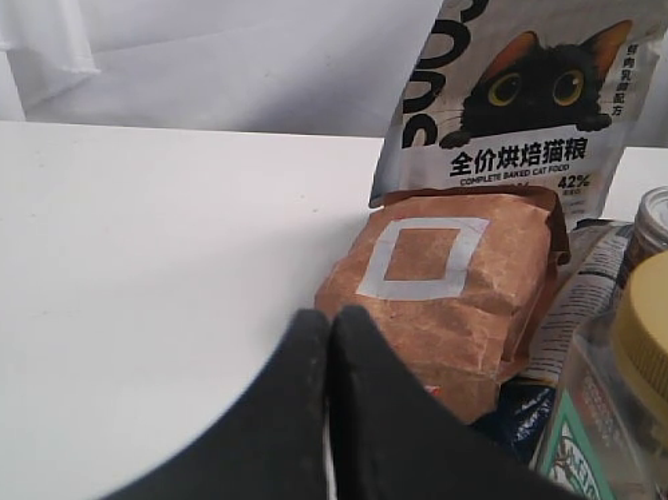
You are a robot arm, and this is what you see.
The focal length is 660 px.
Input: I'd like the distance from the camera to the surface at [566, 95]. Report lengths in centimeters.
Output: 36.5 centimetres
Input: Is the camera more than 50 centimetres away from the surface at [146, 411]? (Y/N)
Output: N
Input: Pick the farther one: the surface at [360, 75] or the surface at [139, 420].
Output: The surface at [360, 75]
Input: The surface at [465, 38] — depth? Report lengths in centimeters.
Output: 34.0 centimetres
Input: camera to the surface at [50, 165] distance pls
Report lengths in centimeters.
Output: 58.3 centimetres
